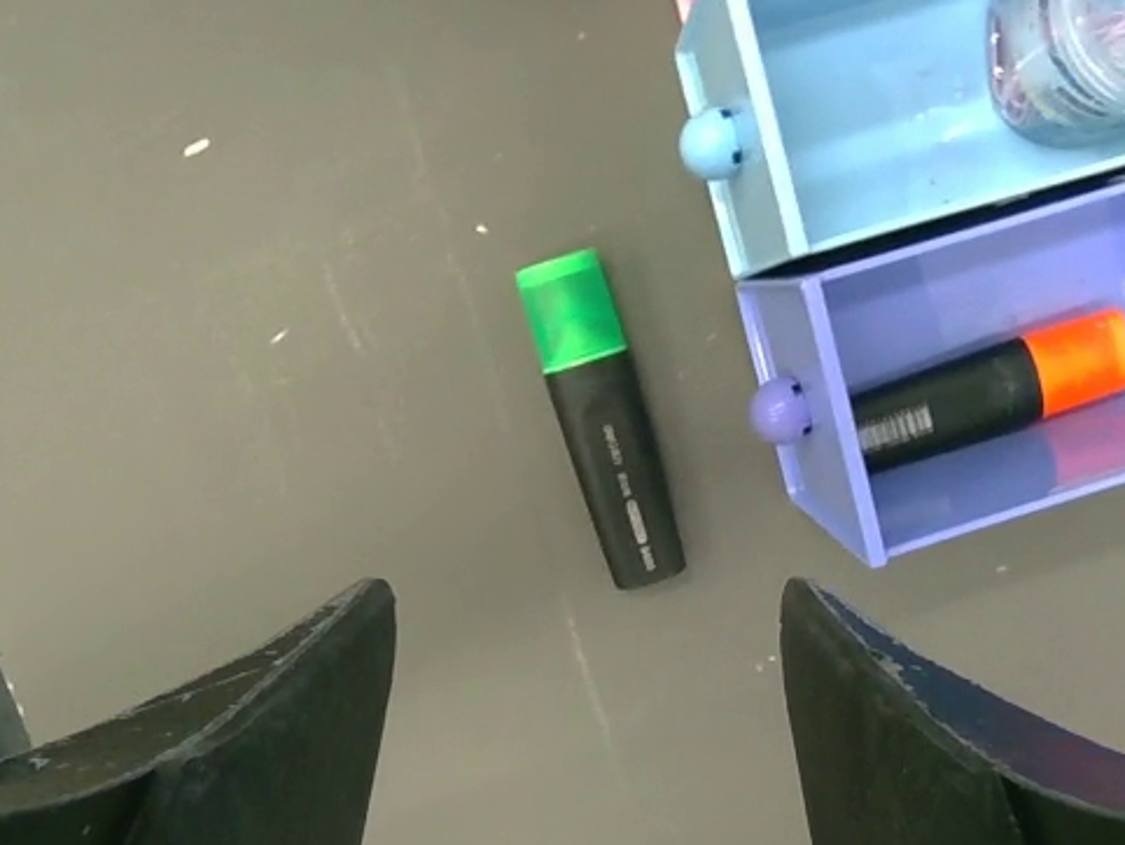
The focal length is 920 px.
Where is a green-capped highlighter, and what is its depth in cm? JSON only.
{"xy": [566, 292], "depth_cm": 27.6}
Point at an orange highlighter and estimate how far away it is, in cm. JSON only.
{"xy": [974, 397], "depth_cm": 28.3}
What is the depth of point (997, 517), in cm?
23.5
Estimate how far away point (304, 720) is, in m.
0.104
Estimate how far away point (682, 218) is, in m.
0.290
